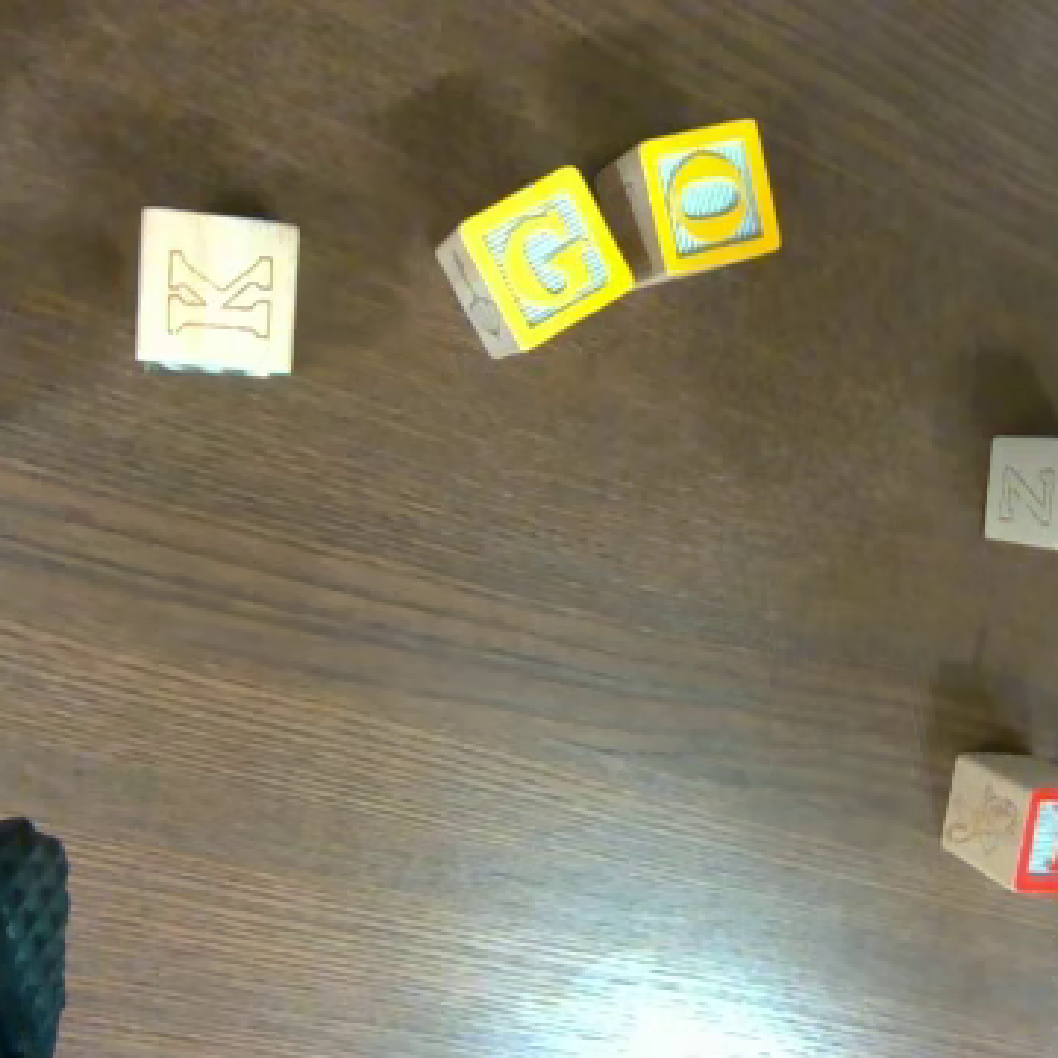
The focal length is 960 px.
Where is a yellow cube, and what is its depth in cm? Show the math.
Location: (530, 260)
Edge pixels: (500, 201), (569, 324)
Apparent size = √((569 - 500)² + (324 - 201)²) = 141 px
Physical size ≈ 3.0 cm
Distance = focal length × physical size / apparent size = 960 × 3.0 / 141 = 20.4 cm
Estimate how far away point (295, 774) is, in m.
0.236
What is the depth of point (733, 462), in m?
0.258
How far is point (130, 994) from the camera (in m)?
0.231
